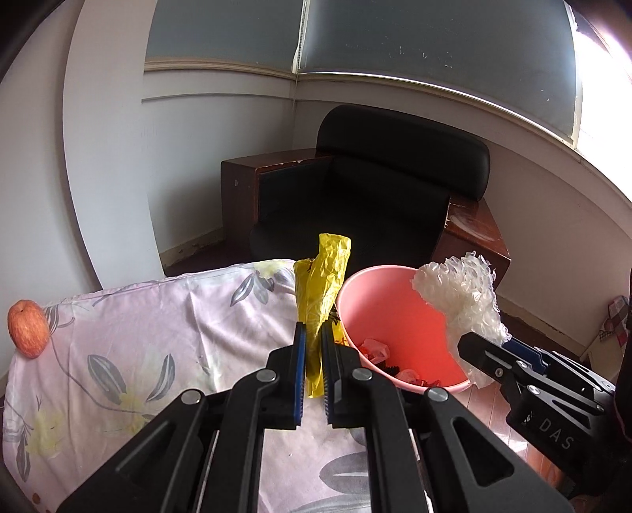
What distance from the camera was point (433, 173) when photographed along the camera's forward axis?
85.7 centimetres

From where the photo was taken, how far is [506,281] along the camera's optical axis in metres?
1.025

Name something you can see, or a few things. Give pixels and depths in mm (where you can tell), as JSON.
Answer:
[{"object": "pale floral cloth", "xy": [138, 343], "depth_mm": 237}, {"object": "red apple", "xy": [28, 328]}, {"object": "pink bin", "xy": [387, 311], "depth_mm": 411}, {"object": "crumpled yellow wrapper", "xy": [322, 292], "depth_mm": 130}]

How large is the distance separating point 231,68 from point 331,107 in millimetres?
615

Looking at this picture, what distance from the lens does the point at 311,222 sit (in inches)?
32.51

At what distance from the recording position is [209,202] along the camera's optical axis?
118.2cm

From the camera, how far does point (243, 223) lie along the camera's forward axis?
815 millimetres

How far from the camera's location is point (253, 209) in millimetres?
761

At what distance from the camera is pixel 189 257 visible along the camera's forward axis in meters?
1.165

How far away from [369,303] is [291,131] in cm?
140.7

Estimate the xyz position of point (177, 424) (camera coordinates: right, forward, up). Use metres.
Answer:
(-0.041, 0.053, -0.047)

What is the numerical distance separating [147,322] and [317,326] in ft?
0.891

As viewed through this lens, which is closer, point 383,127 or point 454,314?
point 454,314

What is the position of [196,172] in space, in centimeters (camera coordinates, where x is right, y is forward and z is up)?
(-57.5, 102.9, 46.7)

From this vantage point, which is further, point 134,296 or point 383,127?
point 383,127

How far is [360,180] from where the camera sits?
0.979 meters

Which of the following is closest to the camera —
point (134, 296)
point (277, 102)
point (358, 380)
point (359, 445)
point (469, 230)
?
point (358, 380)

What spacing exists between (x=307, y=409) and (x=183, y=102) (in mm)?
1166
